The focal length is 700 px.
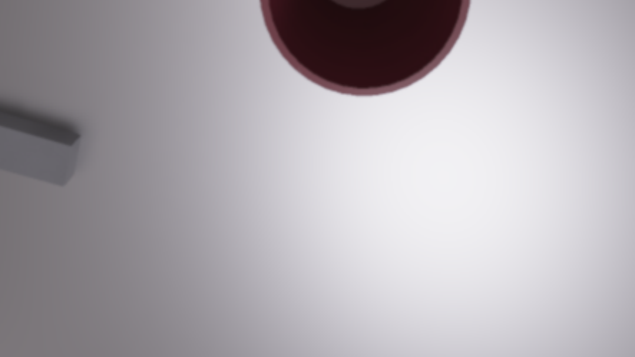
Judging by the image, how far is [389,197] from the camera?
1.239ft

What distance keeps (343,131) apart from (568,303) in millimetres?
170

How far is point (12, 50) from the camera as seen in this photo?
13.80 inches

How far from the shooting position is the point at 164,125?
36.4 centimetres

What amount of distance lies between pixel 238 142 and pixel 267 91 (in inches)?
1.26

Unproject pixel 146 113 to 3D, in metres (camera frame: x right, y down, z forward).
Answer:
(-0.086, -0.033, 0.362)

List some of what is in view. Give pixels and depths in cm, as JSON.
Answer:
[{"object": "cup", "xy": [364, 6], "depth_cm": 33.2}]

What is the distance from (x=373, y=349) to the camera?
1.377 feet

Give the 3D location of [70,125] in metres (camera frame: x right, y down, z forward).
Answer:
(-0.125, -0.027, 0.366)

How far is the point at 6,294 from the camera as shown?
0.41 metres

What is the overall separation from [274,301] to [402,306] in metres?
0.07

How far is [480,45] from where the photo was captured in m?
0.34

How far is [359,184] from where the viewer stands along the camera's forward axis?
1.230 ft

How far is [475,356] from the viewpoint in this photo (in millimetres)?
420
